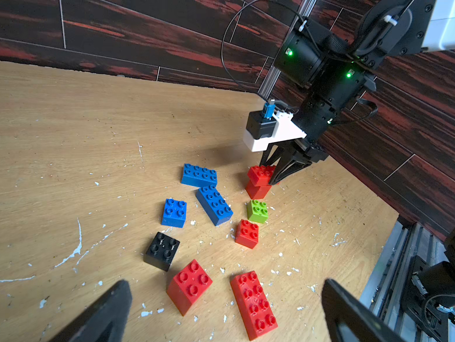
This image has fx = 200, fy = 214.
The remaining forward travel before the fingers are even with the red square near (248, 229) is one hundred seventy-seven millimetres.
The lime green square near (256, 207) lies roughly two hundred fifty-seven millimetres from the fingertips.
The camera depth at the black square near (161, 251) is two hundred thirty-two millimetres.
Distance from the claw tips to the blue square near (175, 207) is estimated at one hundred ninety-six millimetres.
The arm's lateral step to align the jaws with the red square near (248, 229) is forty-seven millimetres to the right.
